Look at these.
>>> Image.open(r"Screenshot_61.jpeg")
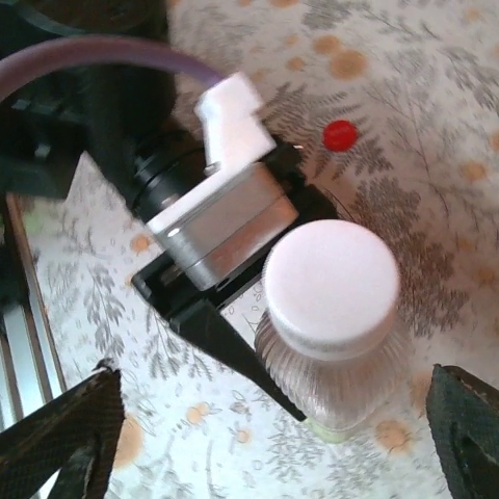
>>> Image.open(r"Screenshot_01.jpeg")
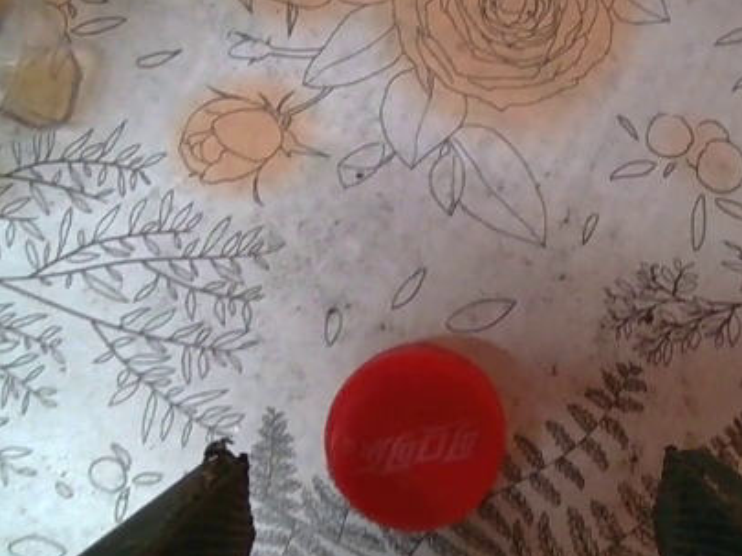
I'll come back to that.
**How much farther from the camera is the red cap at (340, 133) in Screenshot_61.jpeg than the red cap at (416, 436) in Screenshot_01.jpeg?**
25.6 centimetres.

